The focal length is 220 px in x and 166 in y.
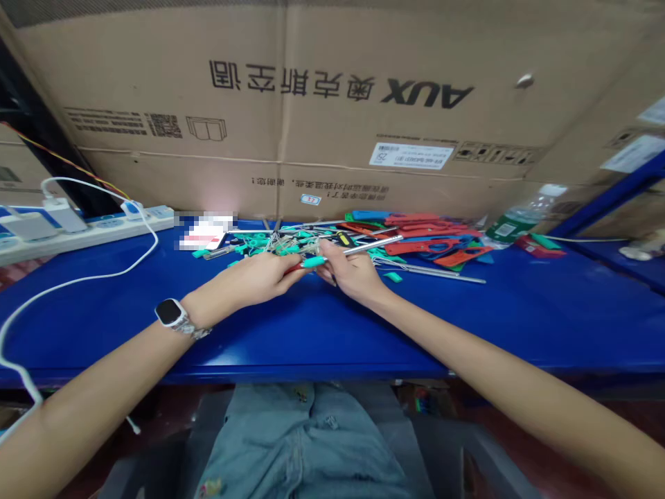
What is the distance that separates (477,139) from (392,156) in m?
0.143

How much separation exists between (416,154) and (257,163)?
295 mm

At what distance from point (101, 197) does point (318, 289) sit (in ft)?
1.775

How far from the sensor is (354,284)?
0.275 meters

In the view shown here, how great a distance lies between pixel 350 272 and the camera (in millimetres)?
275

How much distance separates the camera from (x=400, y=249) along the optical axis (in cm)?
46.6

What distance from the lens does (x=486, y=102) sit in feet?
1.288

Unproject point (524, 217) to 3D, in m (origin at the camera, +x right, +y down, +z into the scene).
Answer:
(0.390, -0.086, 0.520)

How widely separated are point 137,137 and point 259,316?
0.436m

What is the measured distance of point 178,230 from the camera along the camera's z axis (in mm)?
444

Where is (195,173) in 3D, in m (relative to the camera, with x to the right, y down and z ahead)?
(-0.265, -0.194, 0.399)

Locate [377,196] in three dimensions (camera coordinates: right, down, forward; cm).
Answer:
(9.5, -15.4, 50.5)

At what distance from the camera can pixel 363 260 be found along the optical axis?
289mm

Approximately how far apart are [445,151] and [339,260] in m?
0.358

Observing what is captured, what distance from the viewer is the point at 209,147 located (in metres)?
0.363

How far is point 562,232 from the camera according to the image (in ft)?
2.196

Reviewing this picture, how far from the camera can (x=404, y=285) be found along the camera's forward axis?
41.0cm
